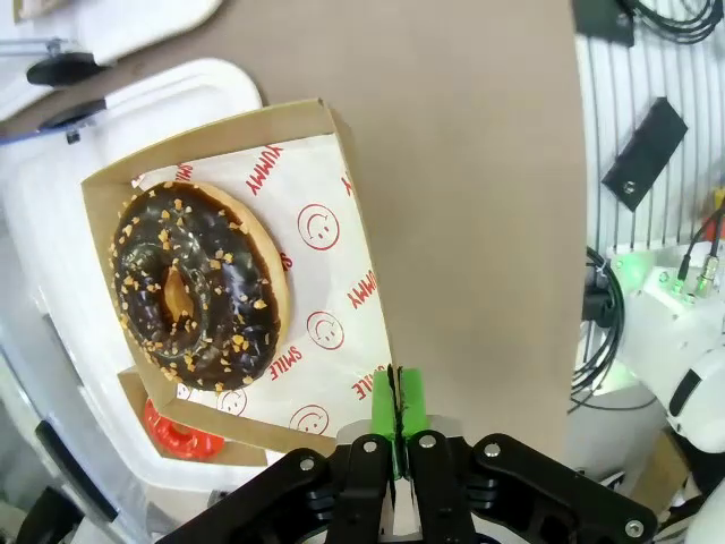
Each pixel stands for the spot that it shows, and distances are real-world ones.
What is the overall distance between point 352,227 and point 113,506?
260 mm

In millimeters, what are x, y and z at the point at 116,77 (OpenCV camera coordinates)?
(-210, -171, 278)

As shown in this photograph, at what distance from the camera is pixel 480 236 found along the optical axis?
1.077 ft

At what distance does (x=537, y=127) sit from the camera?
0.289 metres

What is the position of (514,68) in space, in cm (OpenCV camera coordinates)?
(11.8, -16.0, 27.2)

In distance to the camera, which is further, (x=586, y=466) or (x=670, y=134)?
(x=586, y=466)

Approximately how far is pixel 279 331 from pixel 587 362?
1.682 ft

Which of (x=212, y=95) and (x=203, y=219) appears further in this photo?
(x=212, y=95)

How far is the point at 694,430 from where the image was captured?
31.5 cm

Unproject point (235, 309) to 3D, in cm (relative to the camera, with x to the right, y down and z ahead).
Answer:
(-4.6, 1.2, 14.5)

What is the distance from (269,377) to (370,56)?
235 millimetres

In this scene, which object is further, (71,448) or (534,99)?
(534,99)

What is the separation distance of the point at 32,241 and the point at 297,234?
1.229 feet

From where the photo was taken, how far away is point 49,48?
21.6 centimetres

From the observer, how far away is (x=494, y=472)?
9.5 centimetres

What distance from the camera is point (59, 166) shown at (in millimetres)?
300

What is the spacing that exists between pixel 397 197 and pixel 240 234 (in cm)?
19.9

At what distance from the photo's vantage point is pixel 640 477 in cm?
169.7

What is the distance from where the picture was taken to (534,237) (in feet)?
1.072

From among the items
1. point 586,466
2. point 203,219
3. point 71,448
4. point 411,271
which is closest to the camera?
point 203,219

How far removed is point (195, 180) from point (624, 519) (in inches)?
7.36

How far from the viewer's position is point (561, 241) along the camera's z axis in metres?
0.327

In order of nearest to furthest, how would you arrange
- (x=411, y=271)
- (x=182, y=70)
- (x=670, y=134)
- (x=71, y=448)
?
1. (x=71, y=448)
2. (x=182, y=70)
3. (x=411, y=271)
4. (x=670, y=134)
